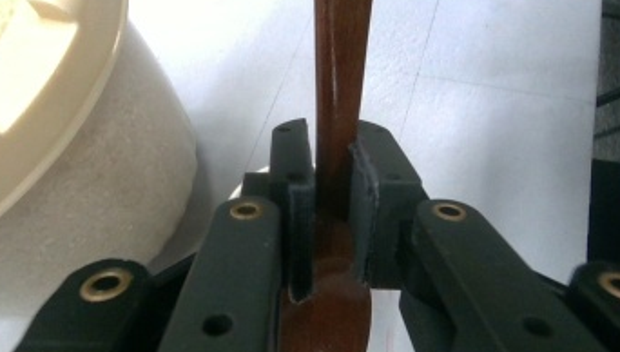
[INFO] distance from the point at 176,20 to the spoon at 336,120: 11.6 in
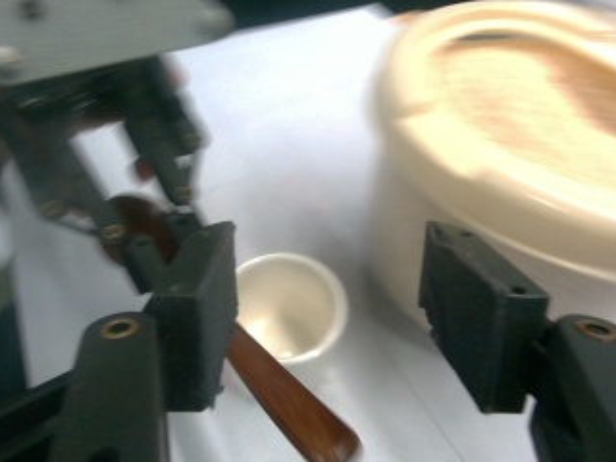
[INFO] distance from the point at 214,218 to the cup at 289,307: 4.8 in
